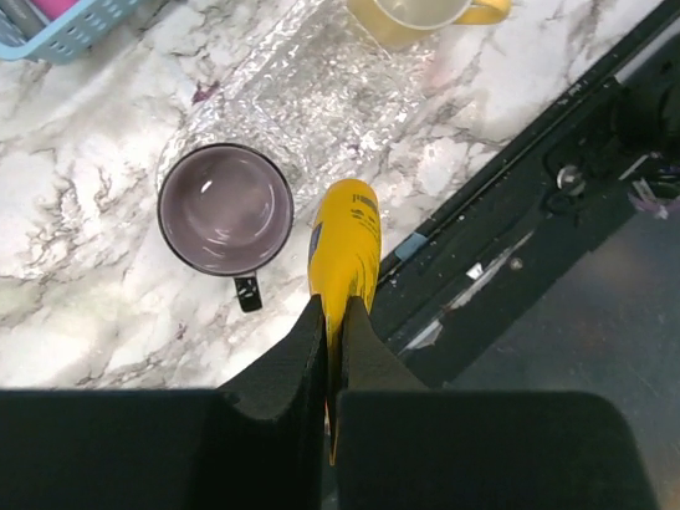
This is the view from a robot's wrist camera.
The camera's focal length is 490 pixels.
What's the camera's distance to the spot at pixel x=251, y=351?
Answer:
44.4 cm
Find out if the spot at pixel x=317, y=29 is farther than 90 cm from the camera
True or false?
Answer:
false
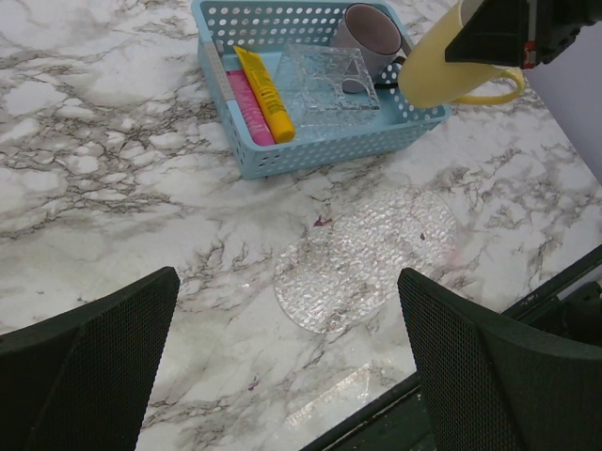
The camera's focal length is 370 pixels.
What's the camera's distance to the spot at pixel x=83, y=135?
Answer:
40.2 cm
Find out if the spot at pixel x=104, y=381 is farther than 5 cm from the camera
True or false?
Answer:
true
